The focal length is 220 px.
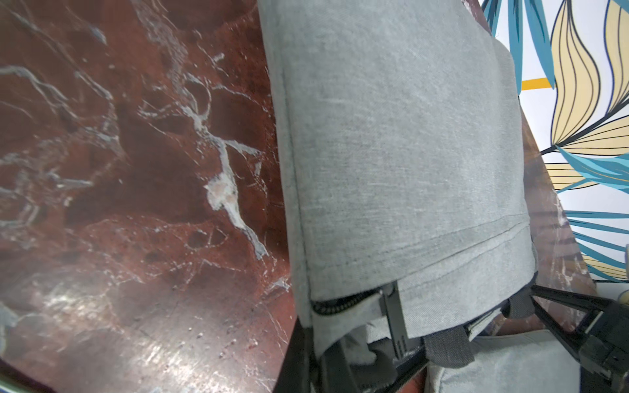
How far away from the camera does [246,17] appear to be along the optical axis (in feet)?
0.561

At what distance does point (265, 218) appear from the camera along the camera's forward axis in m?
0.172

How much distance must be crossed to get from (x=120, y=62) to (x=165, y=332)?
16.0 centimetres

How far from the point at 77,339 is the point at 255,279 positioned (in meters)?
0.099

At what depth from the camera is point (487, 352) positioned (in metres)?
0.250

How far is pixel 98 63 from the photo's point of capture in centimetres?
13.0

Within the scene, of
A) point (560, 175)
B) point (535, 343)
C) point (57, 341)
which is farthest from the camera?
point (560, 175)

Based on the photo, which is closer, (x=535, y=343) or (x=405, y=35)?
(x=405, y=35)

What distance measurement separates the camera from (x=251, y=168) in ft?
0.554

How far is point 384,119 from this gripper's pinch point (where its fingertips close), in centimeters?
9.1

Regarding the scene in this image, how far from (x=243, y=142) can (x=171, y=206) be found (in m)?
0.064

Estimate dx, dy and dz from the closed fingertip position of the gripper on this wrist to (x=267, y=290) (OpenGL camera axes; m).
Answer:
(-0.036, -0.018, -0.076)

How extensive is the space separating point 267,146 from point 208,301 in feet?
0.372

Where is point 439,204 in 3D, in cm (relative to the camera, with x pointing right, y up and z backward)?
(6.8, -0.5, -12.0)

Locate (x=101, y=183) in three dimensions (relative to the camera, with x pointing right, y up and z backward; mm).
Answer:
(-124, 7, -128)

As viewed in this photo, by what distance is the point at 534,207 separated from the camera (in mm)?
409

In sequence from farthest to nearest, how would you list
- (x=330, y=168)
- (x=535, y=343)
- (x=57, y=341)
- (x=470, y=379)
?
(x=535, y=343)
(x=470, y=379)
(x=57, y=341)
(x=330, y=168)

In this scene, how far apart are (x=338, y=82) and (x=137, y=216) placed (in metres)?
0.139

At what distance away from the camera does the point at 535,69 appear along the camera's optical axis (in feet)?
1.242

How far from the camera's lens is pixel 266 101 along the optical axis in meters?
0.177

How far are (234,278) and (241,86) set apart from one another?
134 mm

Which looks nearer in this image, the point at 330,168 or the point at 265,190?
the point at 330,168

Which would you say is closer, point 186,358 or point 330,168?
point 330,168

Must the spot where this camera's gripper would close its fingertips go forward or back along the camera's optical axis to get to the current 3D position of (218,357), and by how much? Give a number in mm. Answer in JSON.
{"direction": "forward", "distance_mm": 58}

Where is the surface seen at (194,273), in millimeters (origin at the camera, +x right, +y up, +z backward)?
(-81, -49, -149)

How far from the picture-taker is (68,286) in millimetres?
120

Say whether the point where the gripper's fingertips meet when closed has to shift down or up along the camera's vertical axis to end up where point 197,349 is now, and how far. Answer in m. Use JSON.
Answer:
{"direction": "down", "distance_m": 0.047}
